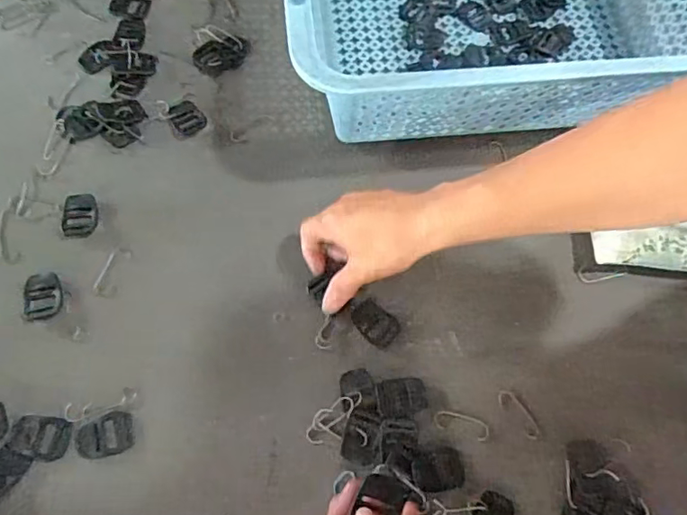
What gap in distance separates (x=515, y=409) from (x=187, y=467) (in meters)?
0.251

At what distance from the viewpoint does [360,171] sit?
49.4cm

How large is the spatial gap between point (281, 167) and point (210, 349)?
17.5 cm

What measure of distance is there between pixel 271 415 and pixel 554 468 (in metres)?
0.214

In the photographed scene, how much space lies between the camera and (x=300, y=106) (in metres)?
0.518

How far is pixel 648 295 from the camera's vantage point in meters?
0.457

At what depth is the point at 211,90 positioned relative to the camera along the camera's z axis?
517 millimetres

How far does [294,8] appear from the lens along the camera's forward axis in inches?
16.16

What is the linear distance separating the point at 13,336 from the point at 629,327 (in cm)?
49.3

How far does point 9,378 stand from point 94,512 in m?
0.119

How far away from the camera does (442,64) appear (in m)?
0.548

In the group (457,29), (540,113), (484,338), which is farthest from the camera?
(457,29)

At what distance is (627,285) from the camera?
461mm

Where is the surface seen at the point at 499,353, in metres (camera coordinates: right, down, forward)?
(0.125, 0.077, 0.436)

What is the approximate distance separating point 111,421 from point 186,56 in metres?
0.343

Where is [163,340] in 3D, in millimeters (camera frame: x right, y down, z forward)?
(-142, 66, 428)

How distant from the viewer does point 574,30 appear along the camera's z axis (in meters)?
0.572

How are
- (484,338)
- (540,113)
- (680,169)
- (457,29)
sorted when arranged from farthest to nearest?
(457,29)
(540,113)
(484,338)
(680,169)

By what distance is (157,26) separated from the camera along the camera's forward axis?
53.8 centimetres

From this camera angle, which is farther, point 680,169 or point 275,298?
point 275,298

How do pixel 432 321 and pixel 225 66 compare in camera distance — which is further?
pixel 225 66

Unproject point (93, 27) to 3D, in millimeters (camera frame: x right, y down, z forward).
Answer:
(-251, -231, 545)

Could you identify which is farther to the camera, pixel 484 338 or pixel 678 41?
pixel 678 41
